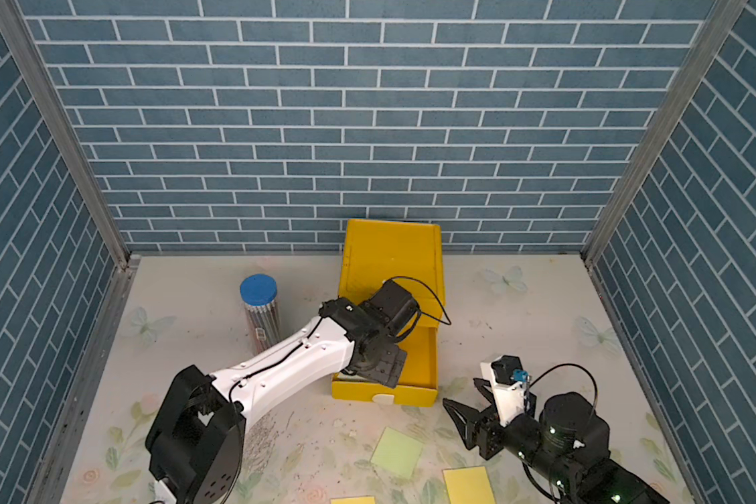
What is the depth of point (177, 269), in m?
1.21
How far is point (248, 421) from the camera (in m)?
0.51
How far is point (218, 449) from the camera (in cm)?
47.7
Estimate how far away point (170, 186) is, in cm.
111.4
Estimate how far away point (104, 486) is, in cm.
87.5
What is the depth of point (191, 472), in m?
0.50
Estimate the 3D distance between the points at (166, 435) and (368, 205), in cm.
78.0
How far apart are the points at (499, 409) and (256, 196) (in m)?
0.74
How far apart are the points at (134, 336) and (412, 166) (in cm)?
71.4
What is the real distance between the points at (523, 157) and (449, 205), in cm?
18.8
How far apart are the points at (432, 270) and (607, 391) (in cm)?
45.7
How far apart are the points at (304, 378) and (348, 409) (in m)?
0.42
